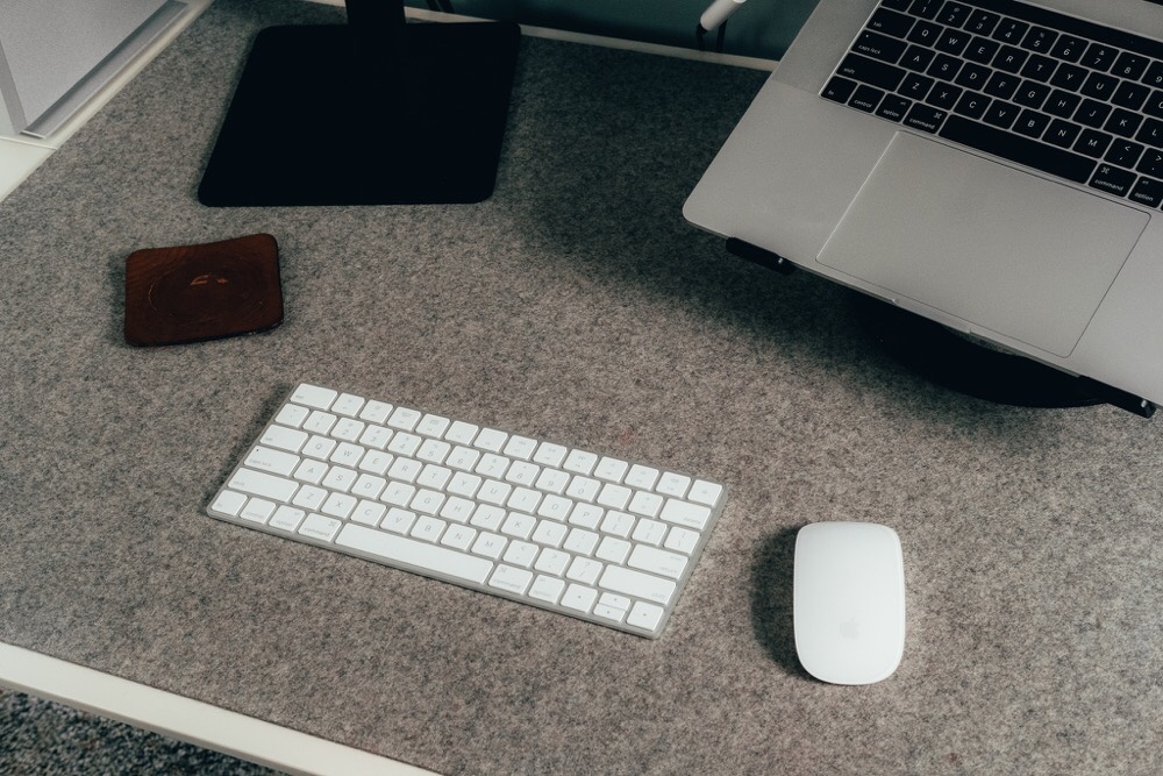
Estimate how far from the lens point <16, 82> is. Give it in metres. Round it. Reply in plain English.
Relative to the camera, point <16, 82> sits at a depth of 1.09 metres.
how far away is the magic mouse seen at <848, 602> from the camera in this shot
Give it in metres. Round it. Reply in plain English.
The distance between the camera and the magic mouse seen at <848, 602> comes out to 0.81 metres.
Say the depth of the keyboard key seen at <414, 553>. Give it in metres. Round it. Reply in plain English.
In this image, the depth of the keyboard key seen at <414, 553> is roughly 0.86 metres.
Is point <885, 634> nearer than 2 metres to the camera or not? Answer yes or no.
yes
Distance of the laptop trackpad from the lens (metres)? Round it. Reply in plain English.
The distance between the lens and the laptop trackpad is 0.90 metres.
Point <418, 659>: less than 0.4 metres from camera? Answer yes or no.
no
